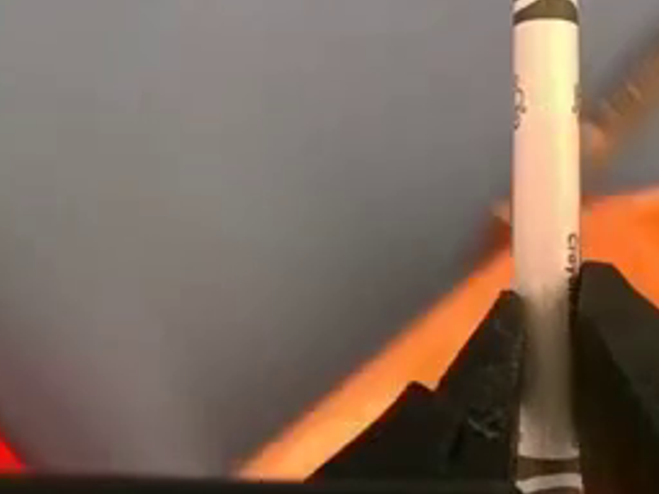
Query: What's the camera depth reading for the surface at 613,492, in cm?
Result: Depth: 7.1cm.
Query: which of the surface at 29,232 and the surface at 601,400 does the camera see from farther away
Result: The surface at 29,232 sits farther back.
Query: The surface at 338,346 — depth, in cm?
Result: Approximately 20.9cm.
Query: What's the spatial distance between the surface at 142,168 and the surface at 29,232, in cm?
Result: Roughly 3.0cm.
